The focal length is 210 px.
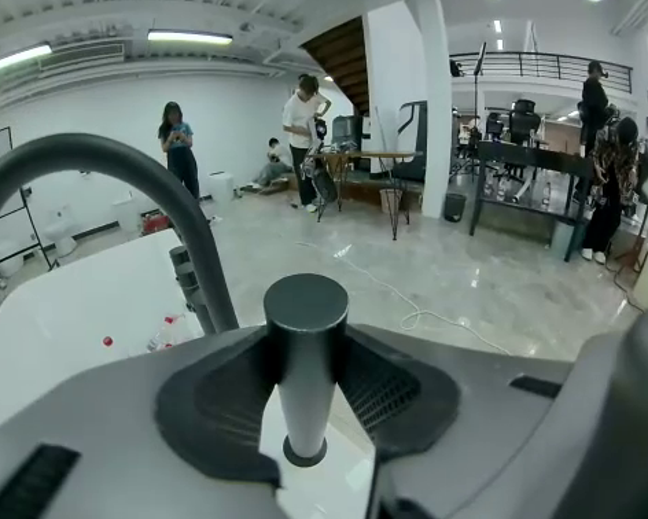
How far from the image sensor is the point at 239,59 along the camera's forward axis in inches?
128.95

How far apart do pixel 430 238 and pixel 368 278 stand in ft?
3.268

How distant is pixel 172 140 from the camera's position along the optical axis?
2204 millimetres

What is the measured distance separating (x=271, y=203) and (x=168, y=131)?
209.8 centimetres

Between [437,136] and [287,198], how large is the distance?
9.026 feet

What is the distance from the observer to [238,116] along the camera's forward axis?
3.997 meters

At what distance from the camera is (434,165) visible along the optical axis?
2368mm

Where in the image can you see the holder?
(304, 456)

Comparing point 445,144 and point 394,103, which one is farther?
point 394,103

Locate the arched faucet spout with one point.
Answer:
[70, 153]

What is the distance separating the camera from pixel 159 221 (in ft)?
5.180

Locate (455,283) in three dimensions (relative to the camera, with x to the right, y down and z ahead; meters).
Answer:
(0.971, 0.201, 1.452)

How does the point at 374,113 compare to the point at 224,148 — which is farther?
the point at 224,148

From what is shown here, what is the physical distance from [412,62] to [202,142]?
4572mm

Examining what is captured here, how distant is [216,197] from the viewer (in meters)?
4.015

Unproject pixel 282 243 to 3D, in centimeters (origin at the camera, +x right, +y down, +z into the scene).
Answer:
(-44.5, -16.3, 218.2)

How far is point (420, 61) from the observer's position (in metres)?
2.601

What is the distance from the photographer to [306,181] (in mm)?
2965

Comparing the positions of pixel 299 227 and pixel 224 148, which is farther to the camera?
pixel 224 148
